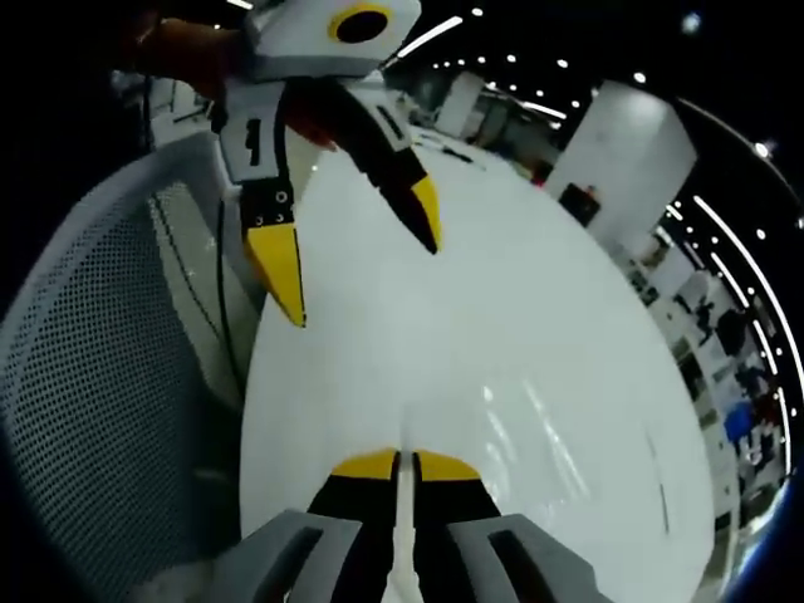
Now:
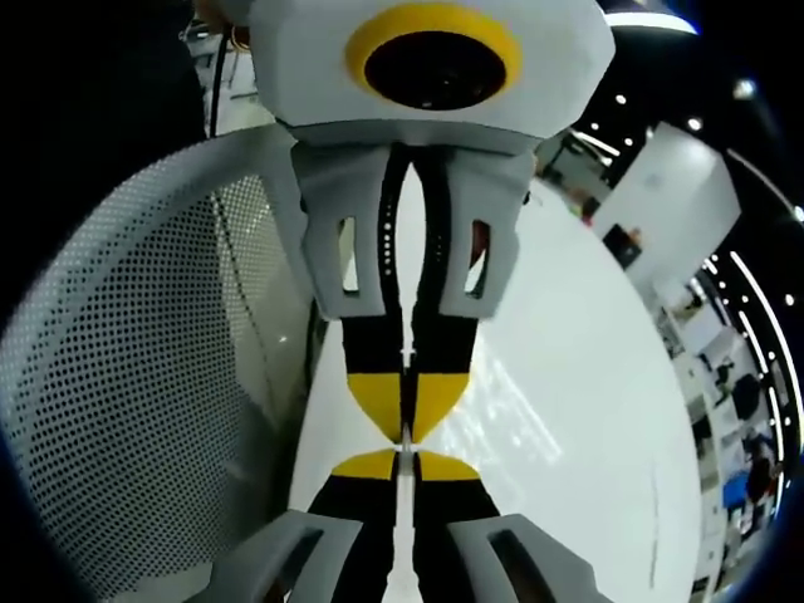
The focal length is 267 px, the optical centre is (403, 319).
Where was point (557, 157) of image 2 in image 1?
[505, 129]
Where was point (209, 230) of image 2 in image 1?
[149, 227]
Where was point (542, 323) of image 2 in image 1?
[488, 275]
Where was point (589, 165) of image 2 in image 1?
[539, 132]
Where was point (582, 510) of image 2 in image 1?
[565, 456]
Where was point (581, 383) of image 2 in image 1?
[540, 328]
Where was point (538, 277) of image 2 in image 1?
[482, 235]
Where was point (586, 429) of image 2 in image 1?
[552, 371]
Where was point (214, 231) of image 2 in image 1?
[153, 229]
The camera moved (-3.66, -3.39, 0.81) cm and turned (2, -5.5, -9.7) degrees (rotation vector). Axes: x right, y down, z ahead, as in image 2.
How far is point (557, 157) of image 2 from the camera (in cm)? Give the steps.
Same point in image 1: (505, 129)
Lens distortion: too large to triangulate
Estimated depth ≈ 385.3 cm
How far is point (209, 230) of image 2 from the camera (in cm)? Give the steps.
Same point in image 1: (149, 227)
Lens distortion: too large to triangulate
Estimated depth ≈ 12.4 cm
